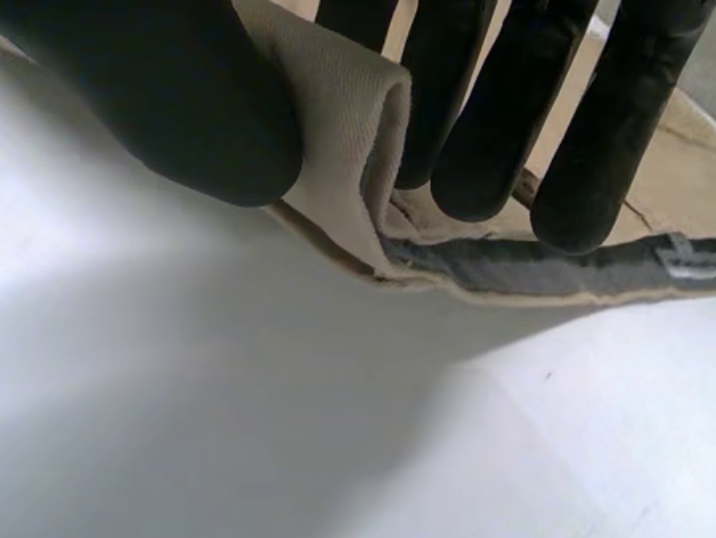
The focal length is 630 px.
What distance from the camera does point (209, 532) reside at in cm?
13.5

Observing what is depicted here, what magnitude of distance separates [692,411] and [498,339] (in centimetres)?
9.0

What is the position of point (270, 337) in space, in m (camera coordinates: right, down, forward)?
(-0.023, 0.018, 0.172)

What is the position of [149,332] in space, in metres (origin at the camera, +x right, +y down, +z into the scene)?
(-0.051, 0.016, 0.158)

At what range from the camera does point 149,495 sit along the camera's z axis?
5.34 inches

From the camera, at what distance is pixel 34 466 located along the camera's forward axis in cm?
13.1

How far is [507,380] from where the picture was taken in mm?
203

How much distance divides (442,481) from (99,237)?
0.112 m

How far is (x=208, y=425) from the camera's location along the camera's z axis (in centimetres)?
15.0

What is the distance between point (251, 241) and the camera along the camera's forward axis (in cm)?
19.0

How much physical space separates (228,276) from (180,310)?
1.8 cm

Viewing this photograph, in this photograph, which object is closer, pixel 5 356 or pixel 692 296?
pixel 5 356

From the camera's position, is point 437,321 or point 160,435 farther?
point 437,321

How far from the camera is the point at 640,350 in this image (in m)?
0.249

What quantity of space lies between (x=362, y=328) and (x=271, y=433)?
1.81 inches

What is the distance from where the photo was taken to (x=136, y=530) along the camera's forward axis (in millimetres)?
131

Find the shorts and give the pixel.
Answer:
(346, 122)

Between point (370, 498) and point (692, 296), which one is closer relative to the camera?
point (370, 498)
